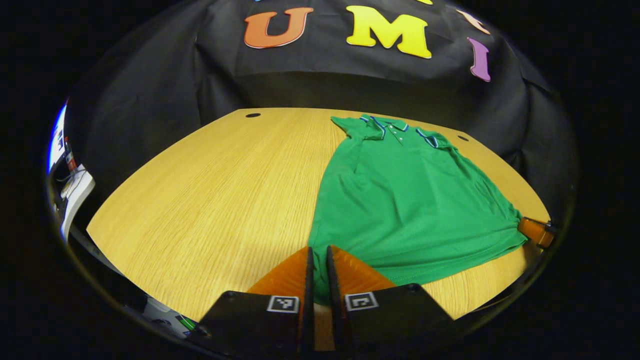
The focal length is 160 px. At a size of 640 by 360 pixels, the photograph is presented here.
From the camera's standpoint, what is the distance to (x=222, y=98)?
21.65 inches

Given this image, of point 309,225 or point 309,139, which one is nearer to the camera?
point 309,225

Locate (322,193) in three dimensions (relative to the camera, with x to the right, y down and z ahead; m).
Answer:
(0.005, 0.016, 0.192)

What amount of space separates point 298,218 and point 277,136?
0.238m

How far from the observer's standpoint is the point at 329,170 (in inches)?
8.92

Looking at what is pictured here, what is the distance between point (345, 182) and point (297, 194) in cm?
6.4

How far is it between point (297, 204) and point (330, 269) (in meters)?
0.100

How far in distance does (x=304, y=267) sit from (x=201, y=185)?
205 mm

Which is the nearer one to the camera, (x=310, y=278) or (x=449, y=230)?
(x=310, y=278)

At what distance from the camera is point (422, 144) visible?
1.048ft

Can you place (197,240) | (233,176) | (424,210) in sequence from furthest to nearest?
(233,176), (424,210), (197,240)

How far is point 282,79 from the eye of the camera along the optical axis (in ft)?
1.664

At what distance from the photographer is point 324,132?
1.151 feet

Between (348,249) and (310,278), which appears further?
(348,249)

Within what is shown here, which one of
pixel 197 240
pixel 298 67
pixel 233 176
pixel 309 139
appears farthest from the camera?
pixel 298 67

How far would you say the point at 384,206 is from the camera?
175 millimetres

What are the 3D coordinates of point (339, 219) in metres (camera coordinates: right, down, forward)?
(0.022, 0.045, 0.162)

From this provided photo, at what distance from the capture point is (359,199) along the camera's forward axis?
0.600ft

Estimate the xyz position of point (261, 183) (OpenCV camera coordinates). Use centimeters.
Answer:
(-7.6, 0.3, 20.7)

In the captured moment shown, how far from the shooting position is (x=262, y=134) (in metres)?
0.342

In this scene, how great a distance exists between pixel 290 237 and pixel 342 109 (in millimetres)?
596

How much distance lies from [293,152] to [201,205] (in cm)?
17.8

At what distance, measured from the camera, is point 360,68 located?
1.509 feet
